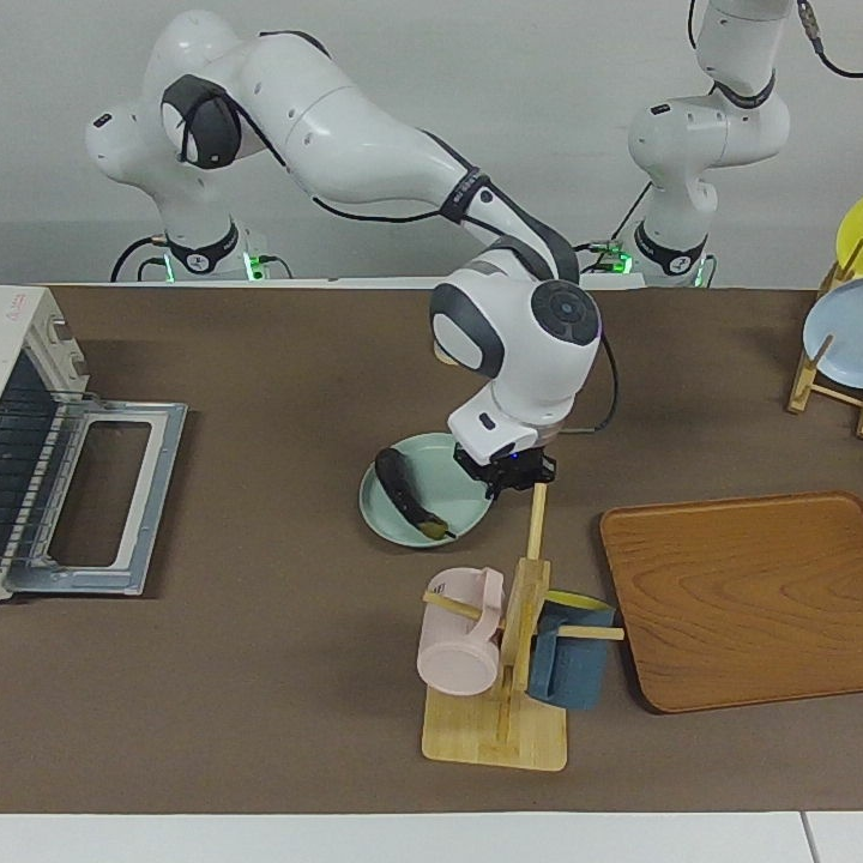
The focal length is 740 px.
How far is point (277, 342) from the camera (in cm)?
117.3
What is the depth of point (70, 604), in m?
0.91
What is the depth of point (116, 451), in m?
1.04
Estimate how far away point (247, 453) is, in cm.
104.8
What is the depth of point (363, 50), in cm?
153.3
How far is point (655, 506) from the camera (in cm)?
99.7
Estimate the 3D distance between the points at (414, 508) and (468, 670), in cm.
29.7
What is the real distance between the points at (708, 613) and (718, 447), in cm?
26.3
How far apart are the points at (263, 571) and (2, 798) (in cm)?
35.8
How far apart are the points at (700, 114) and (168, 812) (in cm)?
115.5
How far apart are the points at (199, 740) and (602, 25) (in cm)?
148.5
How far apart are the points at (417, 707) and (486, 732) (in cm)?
8.2
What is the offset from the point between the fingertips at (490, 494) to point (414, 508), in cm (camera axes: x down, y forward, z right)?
1.7, -1.4, -10.0
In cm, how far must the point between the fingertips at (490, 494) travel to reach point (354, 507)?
18.7
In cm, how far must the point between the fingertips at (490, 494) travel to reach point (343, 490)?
20.5
